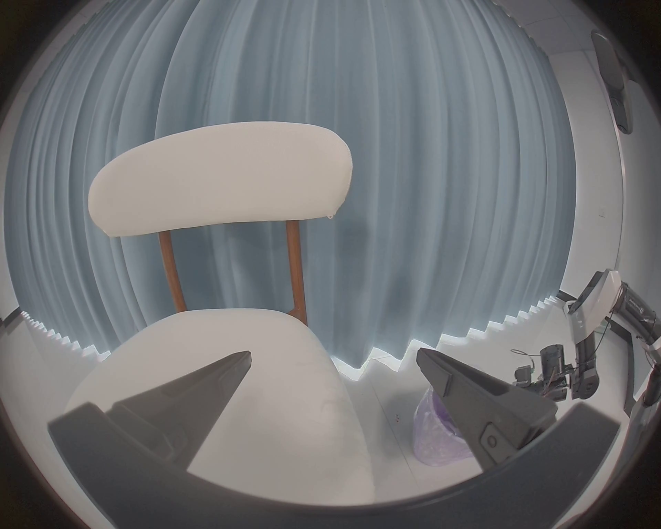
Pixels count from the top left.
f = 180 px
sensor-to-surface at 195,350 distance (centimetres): 22.0
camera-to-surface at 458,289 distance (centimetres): 64.9
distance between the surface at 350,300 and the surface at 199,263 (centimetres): 50.1
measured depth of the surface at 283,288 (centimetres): 54.6
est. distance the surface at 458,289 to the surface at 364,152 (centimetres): 63.9
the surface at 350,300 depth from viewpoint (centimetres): 58.4
